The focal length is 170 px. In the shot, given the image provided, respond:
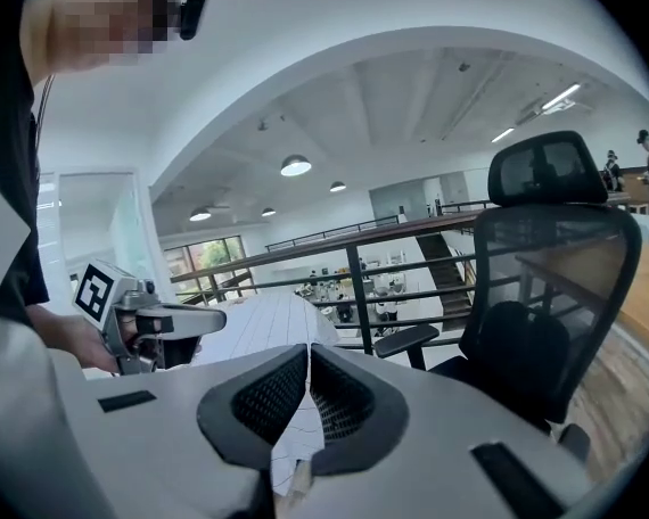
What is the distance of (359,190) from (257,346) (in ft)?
21.602

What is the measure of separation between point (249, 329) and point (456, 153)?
765.7 centimetres

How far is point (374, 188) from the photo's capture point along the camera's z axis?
6.234 metres

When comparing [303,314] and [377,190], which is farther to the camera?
[377,190]

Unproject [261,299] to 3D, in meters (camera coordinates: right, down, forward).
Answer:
(-0.345, 0.223, 0.887)

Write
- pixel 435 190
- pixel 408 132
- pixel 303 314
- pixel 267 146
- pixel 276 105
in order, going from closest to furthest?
pixel 303 314 < pixel 276 105 < pixel 267 146 < pixel 408 132 < pixel 435 190

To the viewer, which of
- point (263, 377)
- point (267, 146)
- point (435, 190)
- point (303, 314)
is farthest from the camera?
point (435, 190)

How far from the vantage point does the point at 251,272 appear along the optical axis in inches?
278.94

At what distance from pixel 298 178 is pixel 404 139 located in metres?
4.181

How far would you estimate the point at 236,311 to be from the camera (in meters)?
0.789

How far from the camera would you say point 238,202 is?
5.224 meters

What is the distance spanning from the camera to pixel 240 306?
0.849m

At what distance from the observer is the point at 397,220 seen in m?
6.307

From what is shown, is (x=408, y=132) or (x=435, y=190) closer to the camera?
(x=408, y=132)

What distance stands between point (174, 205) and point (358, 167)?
6.186 m

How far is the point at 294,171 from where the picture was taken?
2.790 metres

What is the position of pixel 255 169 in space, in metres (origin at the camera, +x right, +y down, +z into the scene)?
(-2.014, -2.707, 4.495)

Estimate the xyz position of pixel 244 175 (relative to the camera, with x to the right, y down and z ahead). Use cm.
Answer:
(-243.2, -258.8, 461.3)

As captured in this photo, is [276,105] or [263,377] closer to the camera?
[263,377]

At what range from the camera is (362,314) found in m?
1.104

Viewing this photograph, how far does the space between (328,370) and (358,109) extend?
16.296 ft

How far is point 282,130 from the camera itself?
10.786ft

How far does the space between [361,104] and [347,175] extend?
2922 millimetres
